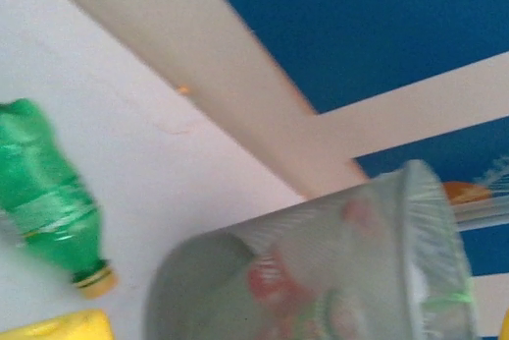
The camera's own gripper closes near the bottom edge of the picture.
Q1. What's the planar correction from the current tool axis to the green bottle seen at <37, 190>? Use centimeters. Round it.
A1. To line the gripper up with the green bottle seen at <37, 190> in its own frame, it should move 19 cm left and 5 cm down.

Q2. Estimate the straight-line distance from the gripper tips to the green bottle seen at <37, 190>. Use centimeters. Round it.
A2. The fingertips are 26 cm from the green bottle seen at <37, 190>.

